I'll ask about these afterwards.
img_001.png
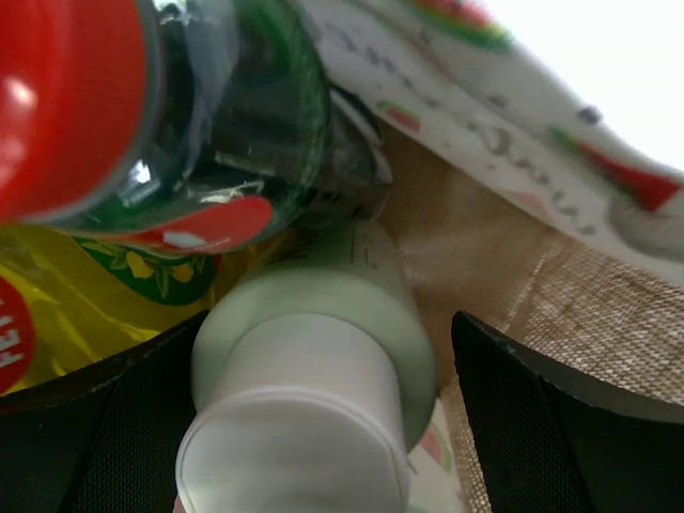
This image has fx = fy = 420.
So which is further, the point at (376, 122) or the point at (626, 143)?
The point at (376, 122) is farther.
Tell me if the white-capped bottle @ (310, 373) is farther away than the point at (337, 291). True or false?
False.
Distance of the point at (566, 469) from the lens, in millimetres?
74 mm from the camera.
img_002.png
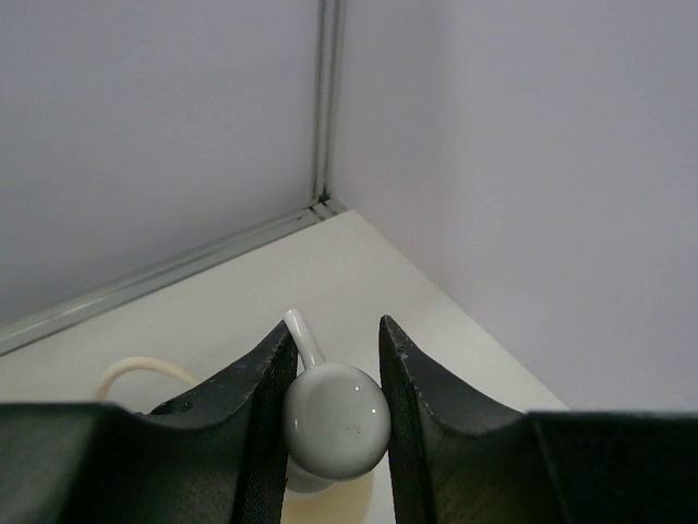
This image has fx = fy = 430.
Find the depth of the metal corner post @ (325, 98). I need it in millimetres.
Approximately 697 mm.
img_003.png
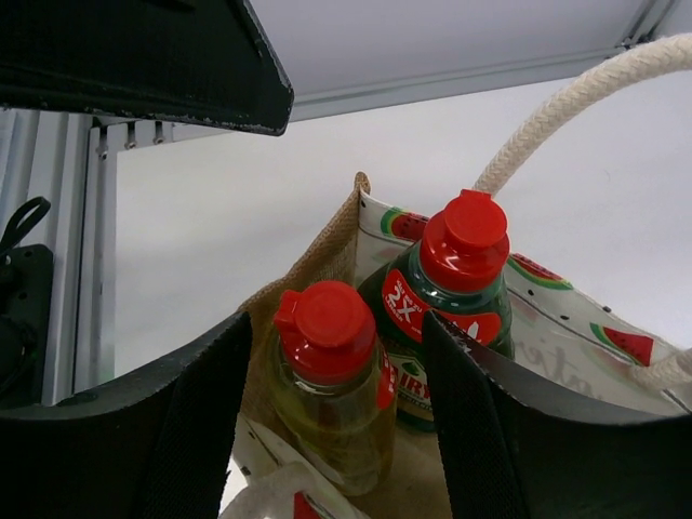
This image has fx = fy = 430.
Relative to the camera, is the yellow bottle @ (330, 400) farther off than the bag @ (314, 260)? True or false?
False.
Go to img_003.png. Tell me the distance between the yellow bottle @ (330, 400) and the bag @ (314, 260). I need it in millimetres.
Just about 76 mm.
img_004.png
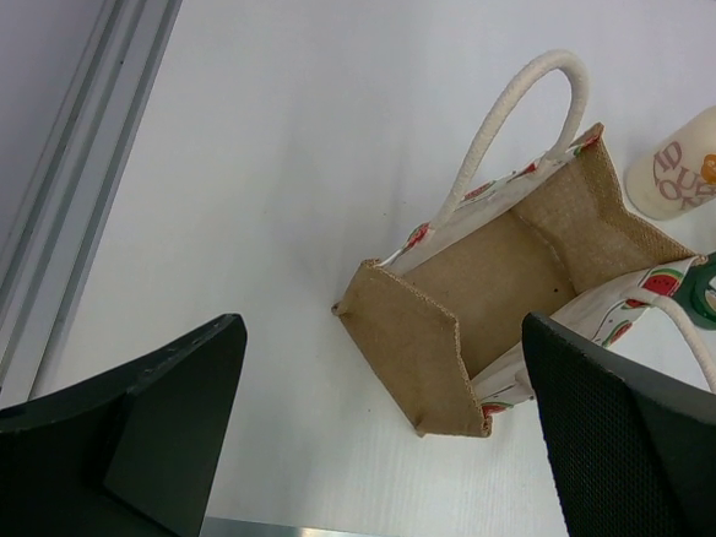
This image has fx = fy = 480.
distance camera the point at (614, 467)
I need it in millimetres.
Roughly 85 mm from the viewpoint.
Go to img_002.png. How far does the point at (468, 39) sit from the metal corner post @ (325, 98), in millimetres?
I'd say 291 mm.
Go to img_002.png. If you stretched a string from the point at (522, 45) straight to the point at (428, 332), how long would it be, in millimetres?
Around 384 mm, point to point.
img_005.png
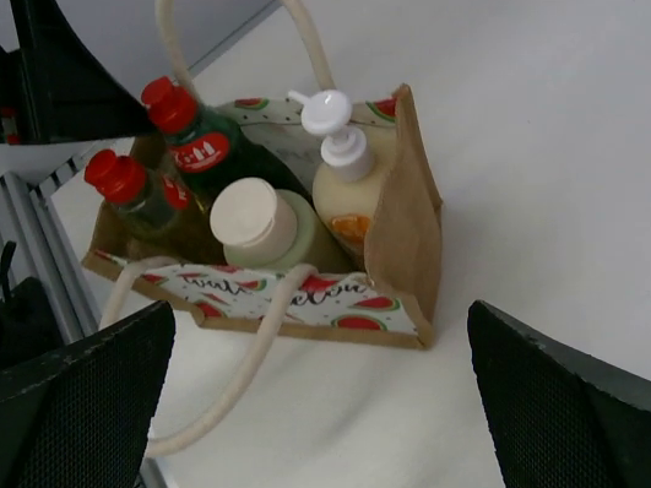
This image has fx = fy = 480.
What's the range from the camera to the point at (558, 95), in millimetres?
Depth: 438 mm.
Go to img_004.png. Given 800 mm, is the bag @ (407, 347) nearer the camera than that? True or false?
True.
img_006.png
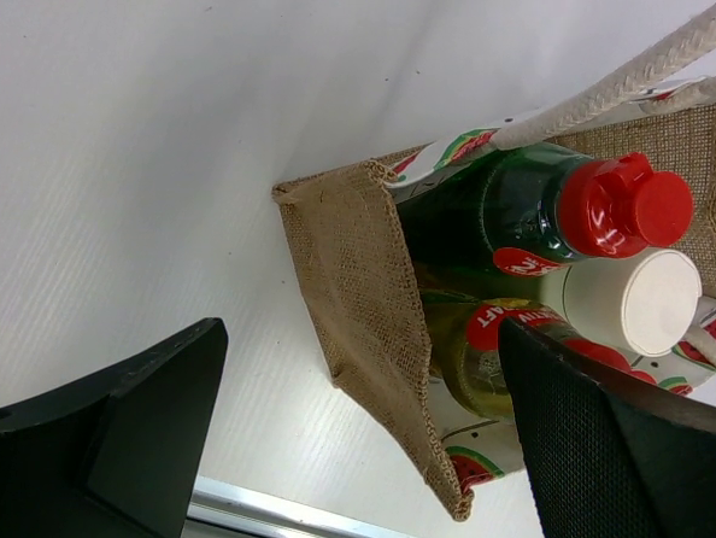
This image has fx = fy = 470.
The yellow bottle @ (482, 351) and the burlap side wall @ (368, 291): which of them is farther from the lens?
the burlap side wall
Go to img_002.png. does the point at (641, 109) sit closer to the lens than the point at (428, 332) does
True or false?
True.
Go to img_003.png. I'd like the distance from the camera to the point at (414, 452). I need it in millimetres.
Its depth is about 288 mm.
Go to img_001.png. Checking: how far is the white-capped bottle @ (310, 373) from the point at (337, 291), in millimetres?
My estimate is 28 mm.
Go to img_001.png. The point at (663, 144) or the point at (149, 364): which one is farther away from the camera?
The point at (149, 364) is further away.
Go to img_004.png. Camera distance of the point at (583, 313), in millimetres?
The point at (583, 313) sits about 378 mm away.
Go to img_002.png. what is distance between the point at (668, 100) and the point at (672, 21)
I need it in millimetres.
Looks like 57 mm.
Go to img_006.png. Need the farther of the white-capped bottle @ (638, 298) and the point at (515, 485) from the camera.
The farther one is the point at (515, 485).
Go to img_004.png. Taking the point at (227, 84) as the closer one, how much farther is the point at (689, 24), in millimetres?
117 mm more distance.
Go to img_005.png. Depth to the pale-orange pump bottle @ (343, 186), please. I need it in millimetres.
Depth: 314 mm.
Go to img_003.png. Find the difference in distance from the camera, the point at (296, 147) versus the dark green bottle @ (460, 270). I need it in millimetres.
Roughly 287 mm.
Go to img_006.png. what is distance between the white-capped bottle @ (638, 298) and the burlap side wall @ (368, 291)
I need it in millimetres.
It's about 112 mm.
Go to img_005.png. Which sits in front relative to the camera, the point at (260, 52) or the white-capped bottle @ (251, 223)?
Closer: the white-capped bottle @ (251, 223)
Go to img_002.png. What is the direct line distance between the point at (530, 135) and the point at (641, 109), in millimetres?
I'd say 108 mm.
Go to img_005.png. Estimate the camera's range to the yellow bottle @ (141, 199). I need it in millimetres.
I'd say 304 mm.
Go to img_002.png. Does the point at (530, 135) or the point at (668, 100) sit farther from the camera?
Farther: the point at (530, 135)
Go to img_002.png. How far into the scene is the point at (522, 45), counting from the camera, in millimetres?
I'd say 415 mm.
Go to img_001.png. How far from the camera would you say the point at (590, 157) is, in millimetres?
I'd say 78 mm.
